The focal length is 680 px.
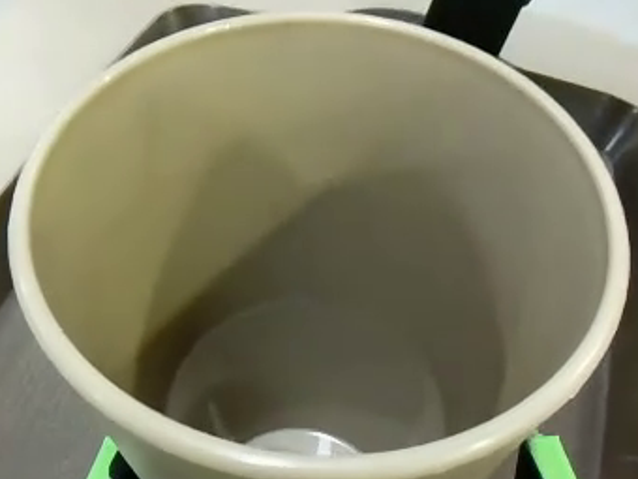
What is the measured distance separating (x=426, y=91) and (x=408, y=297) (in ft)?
0.171

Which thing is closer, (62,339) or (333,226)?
(62,339)

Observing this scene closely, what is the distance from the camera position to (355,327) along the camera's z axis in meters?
0.168

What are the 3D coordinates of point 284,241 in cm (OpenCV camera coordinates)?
(-0.8, 0.0, 15.6)

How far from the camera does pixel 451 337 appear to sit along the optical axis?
15.1cm

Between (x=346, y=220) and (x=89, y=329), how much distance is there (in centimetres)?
6.6

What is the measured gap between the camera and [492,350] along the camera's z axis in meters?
0.135

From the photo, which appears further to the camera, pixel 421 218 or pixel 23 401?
pixel 23 401

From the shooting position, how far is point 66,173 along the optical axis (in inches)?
3.94

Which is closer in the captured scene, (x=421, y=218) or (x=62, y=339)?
(x=62, y=339)

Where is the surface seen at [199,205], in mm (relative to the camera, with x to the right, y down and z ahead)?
(-24, -7, 138)

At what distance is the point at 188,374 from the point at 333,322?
3.8 cm

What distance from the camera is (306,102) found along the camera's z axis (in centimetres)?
13.3

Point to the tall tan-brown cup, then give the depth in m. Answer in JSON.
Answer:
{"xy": [314, 260], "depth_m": 0.160}

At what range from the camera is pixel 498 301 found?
132 millimetres

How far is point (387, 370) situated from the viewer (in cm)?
16.9

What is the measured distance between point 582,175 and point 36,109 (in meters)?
0.338

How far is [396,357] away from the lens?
16.7cm
